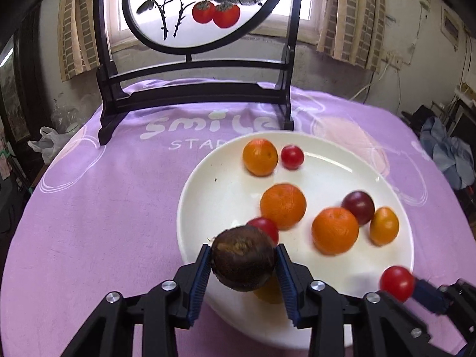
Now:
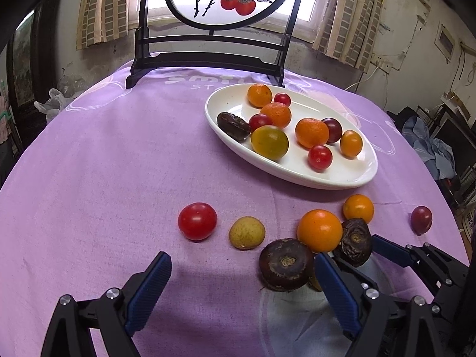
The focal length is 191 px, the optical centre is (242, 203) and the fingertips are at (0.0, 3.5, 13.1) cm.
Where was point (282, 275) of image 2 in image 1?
out of view
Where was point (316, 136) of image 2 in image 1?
[340, 243]
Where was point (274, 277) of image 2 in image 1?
out of view
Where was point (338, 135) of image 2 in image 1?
[368, 217]
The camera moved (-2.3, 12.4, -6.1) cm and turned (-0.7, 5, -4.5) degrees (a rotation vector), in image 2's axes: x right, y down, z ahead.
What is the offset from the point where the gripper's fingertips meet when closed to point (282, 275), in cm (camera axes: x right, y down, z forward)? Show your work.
In image 1: out of view, so can't triangulate
Depth by eye ~ 12.5 cm
Right of the camera ~ 2.8 cm
Down from the camera ~ 5.1 cm
Offset = (right, down, depth) - fingertips = (2.8, 5.1, 12.5) - (0.0, 3.5, 13.1) = (2.8, 1.6, -0.6) cm
Between the fingers? maybe
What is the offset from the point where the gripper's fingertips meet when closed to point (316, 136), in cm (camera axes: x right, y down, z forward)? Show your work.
In image 1: (340, 243)
Lens distortion: too large to triangulate
Depth by eye ~ 21.7 cm
Right of the camera ~ 9.3 cm
Down from the camera ~ -8.4 cm
Offset = (right, down, depth) - fingertips = (9.3, -8.4, 21.7) - (0.0, 3.5, 13.1) = (9.3, -11.9, 8.6) cm
Between the fingers? no
